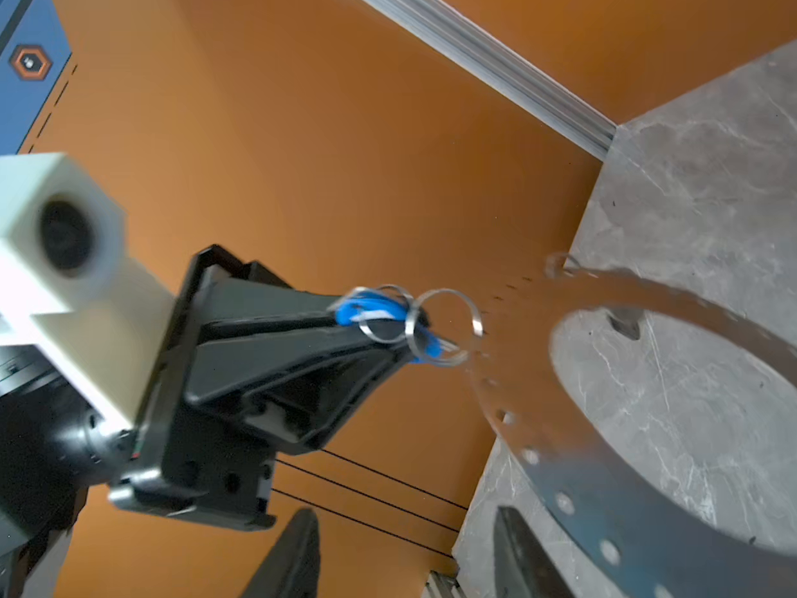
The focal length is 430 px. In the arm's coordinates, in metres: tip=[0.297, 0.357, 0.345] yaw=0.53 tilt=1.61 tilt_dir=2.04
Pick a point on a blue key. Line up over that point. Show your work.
Blue key: at (369, 308)
Spot straight below the gripper: right of the image
Offset right in the image ≈ 0.013 m (as if seen from straight overhead; perspective puts the point's pixel left of the landing spot)
Offset up in the image ≈ 0.060 m
Image right, in the arm's axes = (cos(yaw), sin(yaw)) = (cos(0.53), sin(0.53)) = (0.863, 0.506)
Image up, in the arm's axes = (-sin(yaw), cos(yaw)) = (-0.506, 0.863)
Move = offset right × image right + offset up × image up = 0.013 × (0.863, 0.506) + 0.060 × (-0.506, 0.863) = (-0.019, 0.058) m
Target = tip + move = (0.297, 0.357) + (-0.019, 0.058) = (0.278, 0.415) m
Distance to move = √((-0.019)² + 0.058²) = 0.061 m
Lined up already (within 0.02 m)? 0.061 ≥ 0.02, so no
